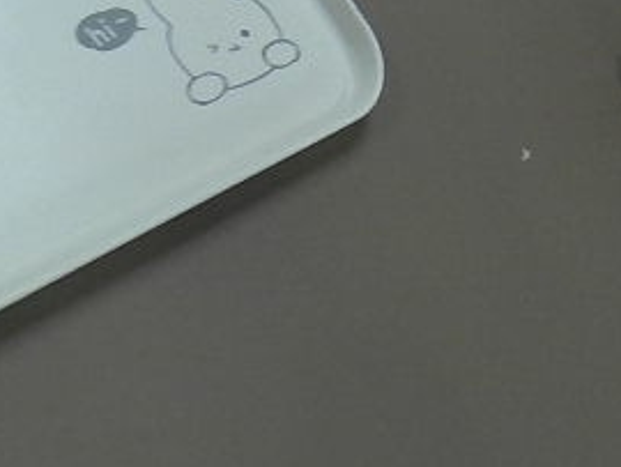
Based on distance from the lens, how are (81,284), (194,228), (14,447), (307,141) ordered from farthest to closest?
(307,141) > (194,228) > (81,284) > (14,447)

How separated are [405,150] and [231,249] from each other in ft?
0.33

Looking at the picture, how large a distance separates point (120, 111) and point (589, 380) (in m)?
0.23

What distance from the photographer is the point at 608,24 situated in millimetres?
561

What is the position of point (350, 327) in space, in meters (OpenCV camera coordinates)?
(0.015, 0.036, 0.412)

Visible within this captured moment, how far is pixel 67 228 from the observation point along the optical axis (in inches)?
14.56

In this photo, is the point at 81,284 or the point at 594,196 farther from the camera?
the point at 594,196

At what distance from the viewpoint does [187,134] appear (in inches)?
16.16

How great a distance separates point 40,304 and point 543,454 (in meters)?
0.21

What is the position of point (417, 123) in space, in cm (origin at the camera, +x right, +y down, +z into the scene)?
(4.5, -4.7, 47.2)

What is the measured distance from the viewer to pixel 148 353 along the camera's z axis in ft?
1.21

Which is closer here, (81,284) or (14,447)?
(14,447)

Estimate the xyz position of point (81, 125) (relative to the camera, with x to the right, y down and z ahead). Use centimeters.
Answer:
(-8.4, -4.0, 38.9)

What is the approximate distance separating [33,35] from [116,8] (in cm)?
3.8

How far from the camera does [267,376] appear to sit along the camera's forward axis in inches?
15.20

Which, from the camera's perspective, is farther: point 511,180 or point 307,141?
point 511,180

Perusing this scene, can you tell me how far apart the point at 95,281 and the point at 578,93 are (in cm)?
27.0

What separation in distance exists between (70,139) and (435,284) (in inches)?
6.24

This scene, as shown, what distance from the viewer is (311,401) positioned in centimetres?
39.1

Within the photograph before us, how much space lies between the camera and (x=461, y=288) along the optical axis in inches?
17.55

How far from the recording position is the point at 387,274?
1.412 ft

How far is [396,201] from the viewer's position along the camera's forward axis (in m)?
0.45

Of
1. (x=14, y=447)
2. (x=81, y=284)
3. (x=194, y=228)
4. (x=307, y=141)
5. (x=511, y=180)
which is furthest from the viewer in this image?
(x=511, y=180)
